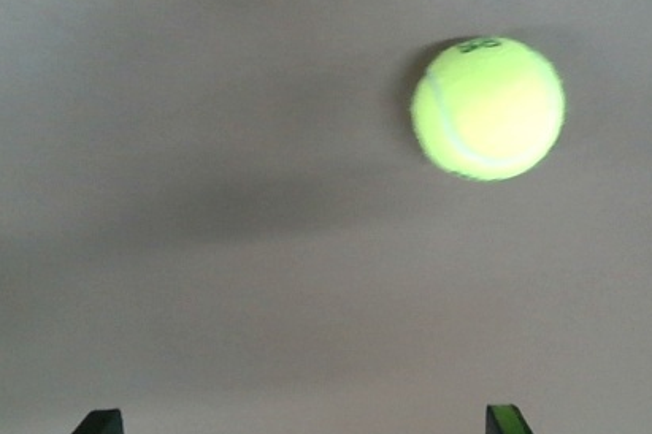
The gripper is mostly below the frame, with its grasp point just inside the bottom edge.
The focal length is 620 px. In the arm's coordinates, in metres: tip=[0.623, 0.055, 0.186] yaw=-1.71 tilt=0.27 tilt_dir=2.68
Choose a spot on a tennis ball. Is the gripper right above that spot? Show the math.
Tennis ball: pixel (489, 97)
Where the gripper would land: (352, 176)
Offset right in the image ≈ 0.064 m
Offset up in the image ≈ 0.056 m
Image right, in the arm's axes = (cos(yaw), sin(yaw)) = (cos(-1.71), sin(-1.71)) = (-0.139, -0.990)
Image up, in the arm's axes = (-sin(yaw), cos(yaw)) = (0.990, -0.139)
Move = offset right × image right + offset up × image up = 0.064 × (-0.139, -0.990) + 0.056 × (0.990, -0.139) = (0.047, -0.071) m
Goal = tip + move = (0.623, 0.055) + (0.047, -0.071) = (0.670, -0.016) m
Distance to move = √(0.047² + (-0.071)²) = 0.085 m
Lined up (within 0.02 m)? 0.085 ≥ 0.02, so no
